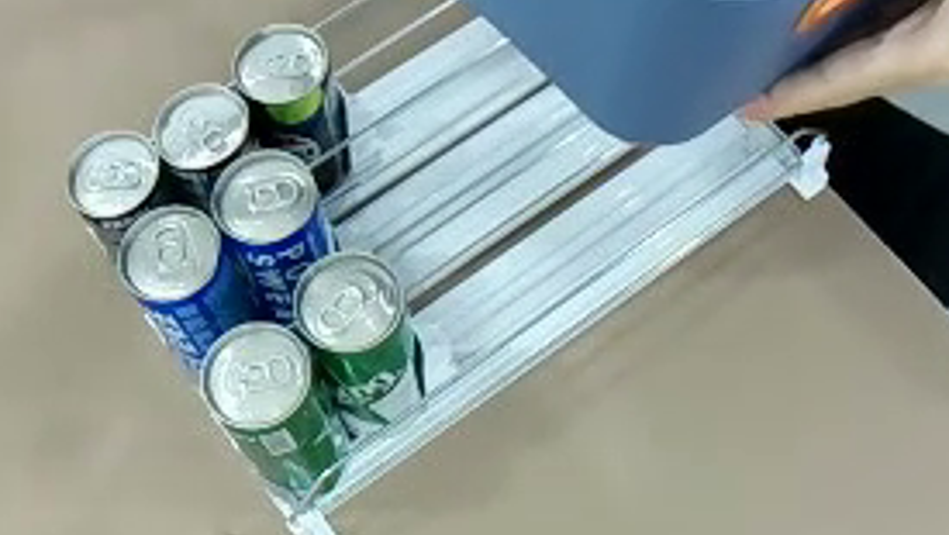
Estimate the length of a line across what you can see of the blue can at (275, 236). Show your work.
Physical size: about 4.5 cm
Opposite edges: (237, 254), (321, 215)
Size in the image = sqrt((321 - 237)^2 + (254 - 215)^2) = 93 px
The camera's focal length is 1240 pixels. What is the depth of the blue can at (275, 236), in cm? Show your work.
Distance = focal length * physical size / size in the image = 1240 * 4.5 / 93 = 60.0 cm
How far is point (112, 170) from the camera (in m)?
0.627
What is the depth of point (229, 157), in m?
0.626
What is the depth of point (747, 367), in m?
0.696
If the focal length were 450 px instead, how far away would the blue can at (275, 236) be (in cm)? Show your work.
Distance = focal length * physical size / size in the image = 450 * 4.5 / 93 = 21.8 cm
